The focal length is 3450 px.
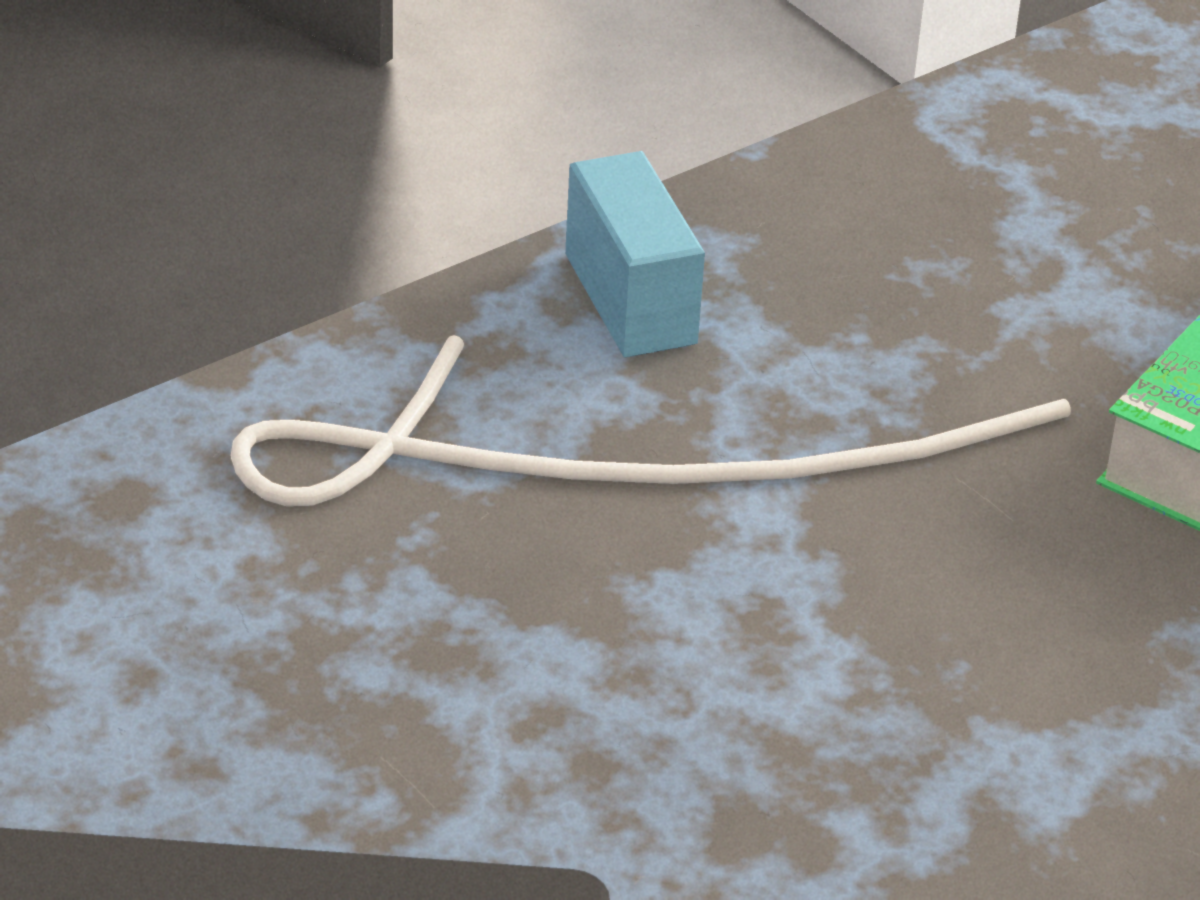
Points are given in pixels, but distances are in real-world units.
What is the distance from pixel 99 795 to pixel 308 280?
1450mm

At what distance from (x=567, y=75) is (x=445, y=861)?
169.4 centimetres

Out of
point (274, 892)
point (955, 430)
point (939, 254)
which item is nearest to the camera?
point (274, 892)

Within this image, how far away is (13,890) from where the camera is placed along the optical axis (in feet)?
2.490

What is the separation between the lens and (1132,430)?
88.5 centimetres

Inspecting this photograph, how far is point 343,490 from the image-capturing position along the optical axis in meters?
0.880

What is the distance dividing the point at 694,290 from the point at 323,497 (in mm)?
119

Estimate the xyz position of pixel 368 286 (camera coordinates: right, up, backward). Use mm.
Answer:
(-150, 106, -2232)

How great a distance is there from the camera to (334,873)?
0.767 meters

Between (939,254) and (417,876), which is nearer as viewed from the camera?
(417,876)

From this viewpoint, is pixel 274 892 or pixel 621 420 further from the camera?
pixel 621 420

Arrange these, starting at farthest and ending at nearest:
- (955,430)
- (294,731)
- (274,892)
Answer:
(955,430), (294,731), (274,892)

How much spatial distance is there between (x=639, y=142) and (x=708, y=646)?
60.81 inches

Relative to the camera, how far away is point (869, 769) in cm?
81.6

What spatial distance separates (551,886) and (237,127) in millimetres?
1643

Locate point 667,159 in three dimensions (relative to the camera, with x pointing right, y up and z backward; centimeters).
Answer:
(4.6, 19.8, -235.5)

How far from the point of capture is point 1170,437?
2.874ft

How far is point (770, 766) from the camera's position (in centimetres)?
81.5

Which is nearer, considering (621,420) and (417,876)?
(417,876)

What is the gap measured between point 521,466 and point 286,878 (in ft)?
0.530

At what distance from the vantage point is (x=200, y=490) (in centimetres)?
88.2

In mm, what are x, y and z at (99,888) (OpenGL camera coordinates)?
(-110, -97, -760)

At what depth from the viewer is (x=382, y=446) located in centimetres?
89.1
